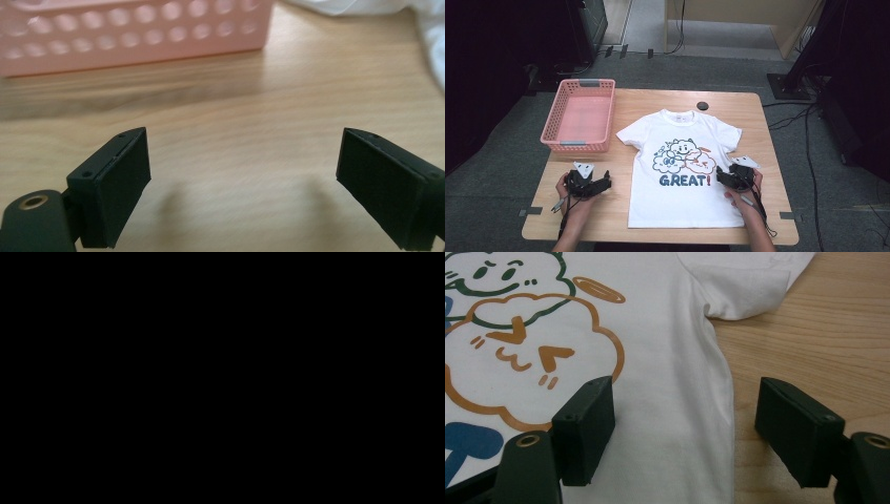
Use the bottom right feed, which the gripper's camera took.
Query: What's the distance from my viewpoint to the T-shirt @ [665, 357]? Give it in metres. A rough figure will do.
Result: That's 0.12 metres.
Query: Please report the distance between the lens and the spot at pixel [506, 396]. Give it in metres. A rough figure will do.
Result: The spot at pixel [506, 396] sits about 0.11 metres away.
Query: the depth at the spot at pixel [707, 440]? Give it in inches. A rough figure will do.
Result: Approximately 4 inches.
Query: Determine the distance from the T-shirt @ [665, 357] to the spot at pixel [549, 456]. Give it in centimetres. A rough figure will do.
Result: Close to 8 centimetres.
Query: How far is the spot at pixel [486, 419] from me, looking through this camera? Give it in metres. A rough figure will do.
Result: Somewhere near 0.11 metres.
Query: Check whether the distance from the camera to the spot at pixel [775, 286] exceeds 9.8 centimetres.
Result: yes
